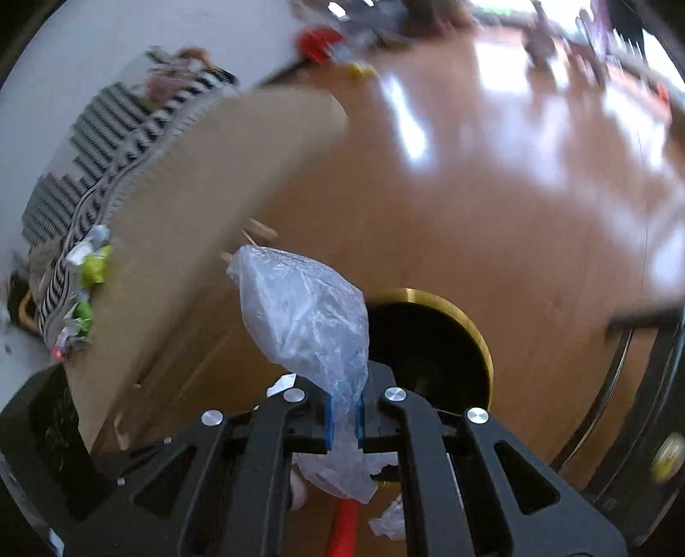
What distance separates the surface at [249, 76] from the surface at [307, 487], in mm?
Approx. 2371 mm
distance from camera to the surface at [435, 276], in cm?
Approx. 62 cm
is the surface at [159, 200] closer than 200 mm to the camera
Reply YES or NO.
NO
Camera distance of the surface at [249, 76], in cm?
Approx. 146 cm
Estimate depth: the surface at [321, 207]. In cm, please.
Approx. 84 cm
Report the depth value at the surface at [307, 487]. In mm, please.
Approx. 487 mm
